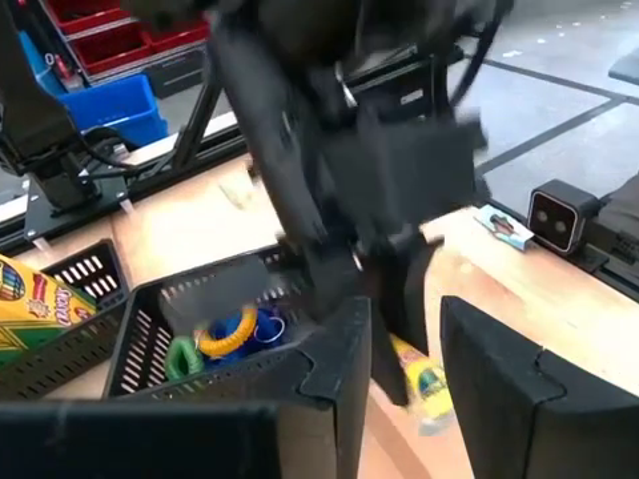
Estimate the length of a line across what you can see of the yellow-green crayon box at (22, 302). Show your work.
True span ≈ 6.5 cm
Edge pixels: (6, 343), (36, 270)
Span in the image = sqrt((36 - 6)^2 + (343 - 270)^2) = 79 px
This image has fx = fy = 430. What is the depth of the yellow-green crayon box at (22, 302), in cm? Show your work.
Depth = focal length * true span / span in the image = 430 * 6.5 / 79 = 35.4 cm
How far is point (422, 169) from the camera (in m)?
0.167
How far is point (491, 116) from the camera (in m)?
2.310
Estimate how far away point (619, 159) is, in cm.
179.9
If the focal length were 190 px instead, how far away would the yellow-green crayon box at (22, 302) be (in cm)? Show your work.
Depth = focal length * true span / span in the image = 190 * 6.5 / 79 = 15.6 cm
